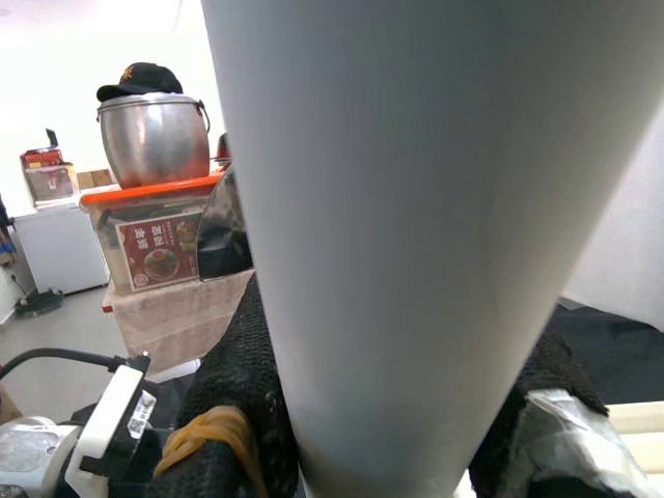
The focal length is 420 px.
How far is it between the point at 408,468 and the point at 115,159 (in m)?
1.180

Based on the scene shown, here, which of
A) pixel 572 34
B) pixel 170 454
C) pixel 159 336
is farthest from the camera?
pixel 159 336

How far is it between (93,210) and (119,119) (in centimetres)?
23.2

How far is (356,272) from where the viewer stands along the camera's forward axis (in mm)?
47

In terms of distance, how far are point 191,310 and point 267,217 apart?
3.630 feet

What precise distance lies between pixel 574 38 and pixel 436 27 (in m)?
0.013

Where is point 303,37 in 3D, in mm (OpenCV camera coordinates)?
(-3, -20, 41)

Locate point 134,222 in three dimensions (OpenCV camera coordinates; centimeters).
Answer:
(-49.2, -4.8, 103.0)

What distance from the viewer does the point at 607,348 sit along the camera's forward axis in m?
0.610

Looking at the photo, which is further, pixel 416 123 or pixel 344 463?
pixel 344 463

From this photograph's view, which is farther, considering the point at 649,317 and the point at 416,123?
the point at 649,317

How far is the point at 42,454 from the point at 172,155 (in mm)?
934

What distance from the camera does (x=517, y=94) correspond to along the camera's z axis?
41 mm

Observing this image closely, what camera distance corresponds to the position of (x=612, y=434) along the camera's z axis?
67 millimetres

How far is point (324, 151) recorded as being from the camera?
4.3 cm

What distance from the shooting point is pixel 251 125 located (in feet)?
0.148

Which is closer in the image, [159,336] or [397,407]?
[397,407]

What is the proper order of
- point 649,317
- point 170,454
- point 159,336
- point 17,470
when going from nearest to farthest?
1. point 170,454
2. point 17,470
3. point 649,317
4. point 159,336

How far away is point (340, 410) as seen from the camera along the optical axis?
6.2cm

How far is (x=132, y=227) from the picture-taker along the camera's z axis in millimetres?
1033

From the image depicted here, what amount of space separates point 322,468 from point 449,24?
0.208ft

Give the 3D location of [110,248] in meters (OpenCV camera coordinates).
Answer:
(-0.558, 0.016, 1.041)

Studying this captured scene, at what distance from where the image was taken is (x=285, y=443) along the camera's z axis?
0.065 m
